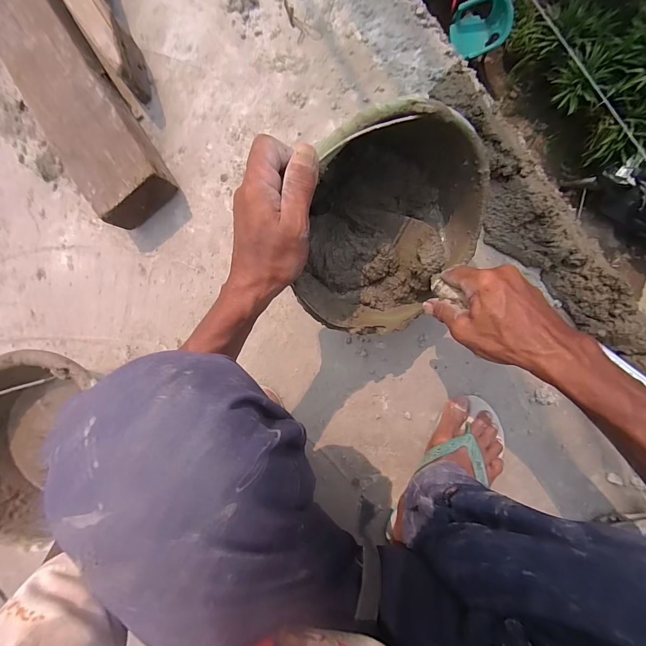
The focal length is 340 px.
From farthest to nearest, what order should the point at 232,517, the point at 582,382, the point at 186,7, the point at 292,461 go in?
the point at 186,7, the point at 582,382, the point at 292,461, the point at 232,517

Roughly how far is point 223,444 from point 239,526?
0.142 feet

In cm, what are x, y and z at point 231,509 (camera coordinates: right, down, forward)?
(-4.2, 8.6, 16.0)

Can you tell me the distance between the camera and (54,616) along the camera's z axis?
200 mm

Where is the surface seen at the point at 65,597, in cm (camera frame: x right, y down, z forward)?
(-16.1, 17.1, 21.4)

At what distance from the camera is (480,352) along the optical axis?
32.9 cm

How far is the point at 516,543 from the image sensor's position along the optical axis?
0.231 metres

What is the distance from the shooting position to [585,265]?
51.0 centimetres

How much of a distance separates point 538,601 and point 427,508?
0.246 metres

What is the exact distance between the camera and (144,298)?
1.944ft

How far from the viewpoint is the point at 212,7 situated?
562mm

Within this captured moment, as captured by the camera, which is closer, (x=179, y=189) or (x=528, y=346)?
(x=528, y=346)

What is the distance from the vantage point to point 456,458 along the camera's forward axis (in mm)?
501

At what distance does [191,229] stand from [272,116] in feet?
0.747

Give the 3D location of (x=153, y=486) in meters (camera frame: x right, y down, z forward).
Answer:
(-0.070, 0.068, 0.142)

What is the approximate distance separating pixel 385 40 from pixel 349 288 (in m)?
0.425

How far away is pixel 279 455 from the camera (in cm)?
18.5

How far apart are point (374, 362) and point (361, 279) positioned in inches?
6.82

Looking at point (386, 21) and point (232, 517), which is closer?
point (232, 517)

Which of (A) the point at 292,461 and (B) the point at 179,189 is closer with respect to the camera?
(A) the point at 292,461

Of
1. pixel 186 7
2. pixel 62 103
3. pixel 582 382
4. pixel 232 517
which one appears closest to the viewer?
pixel 232 517

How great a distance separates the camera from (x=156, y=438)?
0.149m

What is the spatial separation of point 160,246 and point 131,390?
48.2 centimetres
